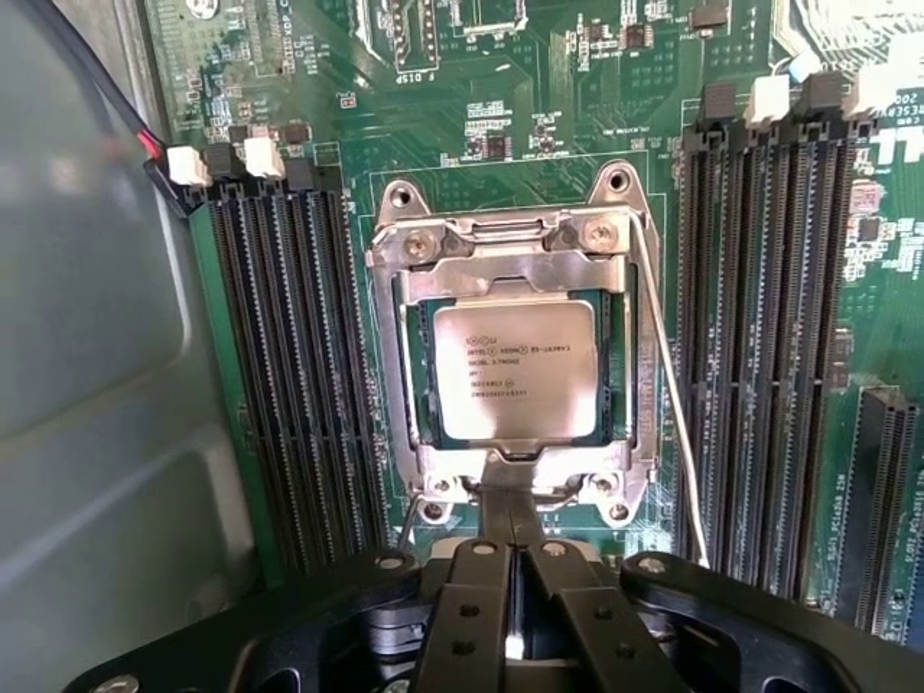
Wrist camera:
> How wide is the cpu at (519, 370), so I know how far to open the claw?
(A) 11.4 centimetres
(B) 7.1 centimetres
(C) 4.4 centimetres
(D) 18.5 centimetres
C
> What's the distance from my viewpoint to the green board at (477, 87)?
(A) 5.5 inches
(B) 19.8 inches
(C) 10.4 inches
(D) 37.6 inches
A
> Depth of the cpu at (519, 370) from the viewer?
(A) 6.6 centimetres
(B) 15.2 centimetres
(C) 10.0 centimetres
B
